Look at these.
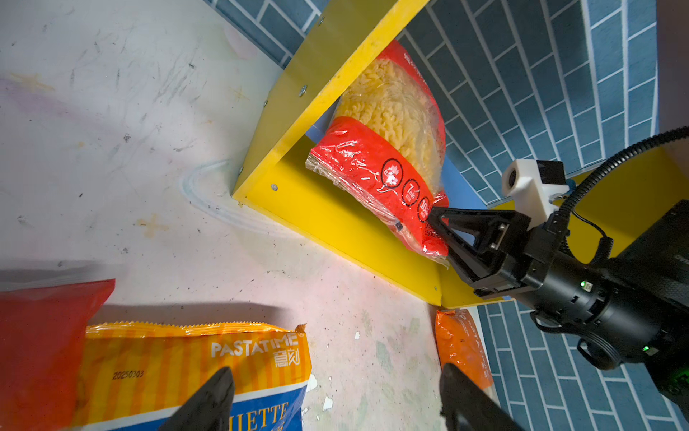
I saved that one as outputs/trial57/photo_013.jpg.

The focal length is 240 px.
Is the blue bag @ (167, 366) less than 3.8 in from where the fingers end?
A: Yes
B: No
B
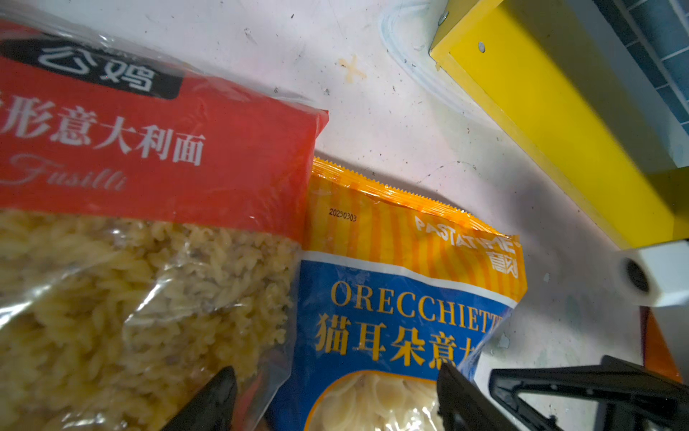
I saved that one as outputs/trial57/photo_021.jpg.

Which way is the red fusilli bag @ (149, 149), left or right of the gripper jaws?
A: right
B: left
B
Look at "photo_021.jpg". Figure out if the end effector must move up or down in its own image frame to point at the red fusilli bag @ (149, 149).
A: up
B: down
A
